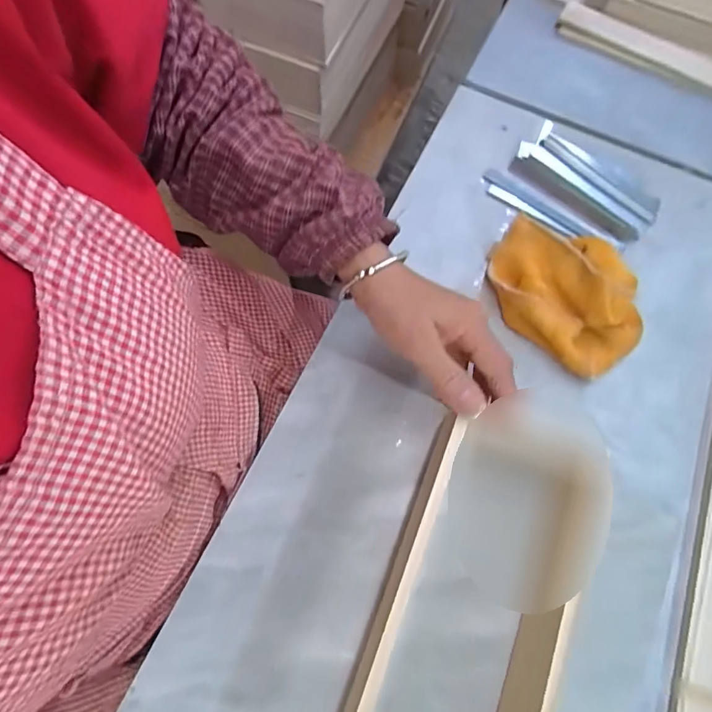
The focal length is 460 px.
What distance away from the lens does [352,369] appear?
0.361 meters

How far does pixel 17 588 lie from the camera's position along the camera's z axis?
0.148m

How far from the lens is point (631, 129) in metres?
0.443

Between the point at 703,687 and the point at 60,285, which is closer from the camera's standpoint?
the point at 60,285

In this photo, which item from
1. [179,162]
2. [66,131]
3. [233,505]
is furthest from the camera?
[233,505]

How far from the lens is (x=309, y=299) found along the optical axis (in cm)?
44.0

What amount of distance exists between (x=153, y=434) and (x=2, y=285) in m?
0.075

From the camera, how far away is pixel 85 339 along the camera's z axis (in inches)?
6.26

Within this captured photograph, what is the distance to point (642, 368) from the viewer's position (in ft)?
1.209

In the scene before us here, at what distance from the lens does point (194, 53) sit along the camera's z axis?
266 mm

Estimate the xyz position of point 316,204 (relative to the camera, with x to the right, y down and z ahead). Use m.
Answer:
(-0.024, -0.094, 0.283)

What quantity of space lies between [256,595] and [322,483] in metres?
0.086

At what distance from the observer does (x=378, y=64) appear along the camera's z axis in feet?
2.308

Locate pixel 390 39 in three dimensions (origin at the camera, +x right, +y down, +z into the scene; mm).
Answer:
(53, -483, 696)

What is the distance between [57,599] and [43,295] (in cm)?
11.0

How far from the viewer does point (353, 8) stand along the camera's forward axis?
0.502 m

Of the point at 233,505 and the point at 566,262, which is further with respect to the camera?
the point at 566,262

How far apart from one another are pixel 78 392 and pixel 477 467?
247mm

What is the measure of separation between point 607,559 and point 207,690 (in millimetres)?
282

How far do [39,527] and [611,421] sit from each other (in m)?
0.369

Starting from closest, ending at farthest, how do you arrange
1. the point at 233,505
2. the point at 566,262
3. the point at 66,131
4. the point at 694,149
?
the point at 66,131 → the point at 233,505 → the point at 566,262 → the point at 694,149

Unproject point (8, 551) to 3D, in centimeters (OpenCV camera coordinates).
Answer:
(-10.7, 6.0, 14.1)

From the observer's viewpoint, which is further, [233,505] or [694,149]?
[694,149]
